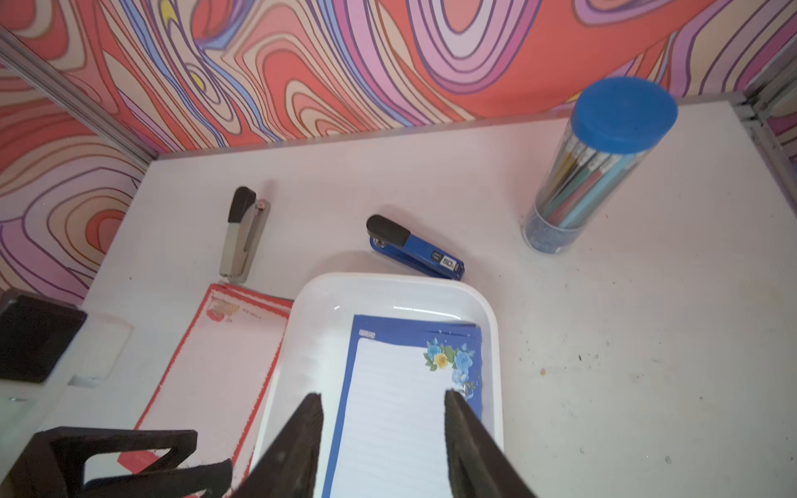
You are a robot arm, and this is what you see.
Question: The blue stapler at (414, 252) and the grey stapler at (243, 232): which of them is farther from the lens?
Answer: the grey stapler

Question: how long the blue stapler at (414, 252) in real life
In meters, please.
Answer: 0.15 metres

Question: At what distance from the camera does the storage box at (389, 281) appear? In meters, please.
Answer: 0.36 metres

